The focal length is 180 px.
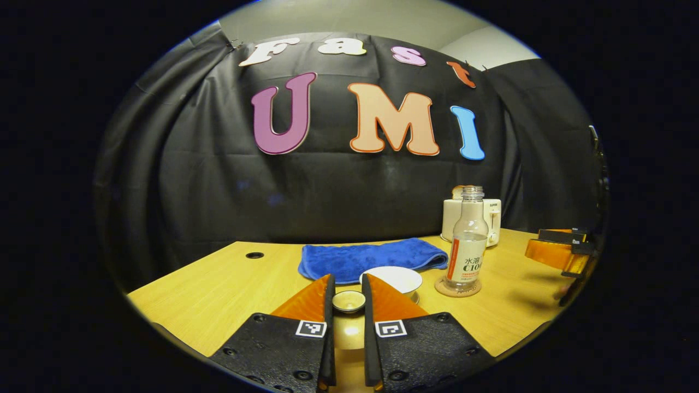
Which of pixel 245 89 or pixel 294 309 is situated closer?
pixel 294 309

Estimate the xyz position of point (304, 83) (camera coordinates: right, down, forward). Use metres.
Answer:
(-0.134, -0.405, 0.406)

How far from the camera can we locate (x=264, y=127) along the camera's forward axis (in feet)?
1.649

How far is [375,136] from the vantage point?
53.3cm

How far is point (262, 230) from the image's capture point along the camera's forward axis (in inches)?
21.69

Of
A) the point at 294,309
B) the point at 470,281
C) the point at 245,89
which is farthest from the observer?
the point at 245,89

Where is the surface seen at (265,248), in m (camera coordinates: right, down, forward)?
(-0.264, 0.173, 0.489)

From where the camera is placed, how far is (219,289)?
208 millimetres

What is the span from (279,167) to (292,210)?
0.553 ft

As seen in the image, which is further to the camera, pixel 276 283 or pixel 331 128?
pixel 331 128

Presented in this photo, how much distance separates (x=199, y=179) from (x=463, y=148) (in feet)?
3.381

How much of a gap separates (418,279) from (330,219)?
40.5 cm

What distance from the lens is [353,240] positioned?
1.954 feet

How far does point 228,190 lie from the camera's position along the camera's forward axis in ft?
1.674

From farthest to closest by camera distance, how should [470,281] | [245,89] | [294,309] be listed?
[245,89] → [470,281] → [294,309]

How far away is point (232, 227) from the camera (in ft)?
1.709

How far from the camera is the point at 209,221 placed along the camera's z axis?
473 millimetres

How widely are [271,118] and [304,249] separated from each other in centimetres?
48.9

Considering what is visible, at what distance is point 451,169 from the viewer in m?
0.587

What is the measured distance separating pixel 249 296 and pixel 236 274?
0.340ft

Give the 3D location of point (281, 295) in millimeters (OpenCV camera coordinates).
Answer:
(-112, 181, 236)

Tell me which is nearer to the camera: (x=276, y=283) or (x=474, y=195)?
(x=474, y=195)

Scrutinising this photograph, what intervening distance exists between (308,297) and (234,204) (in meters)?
0.561
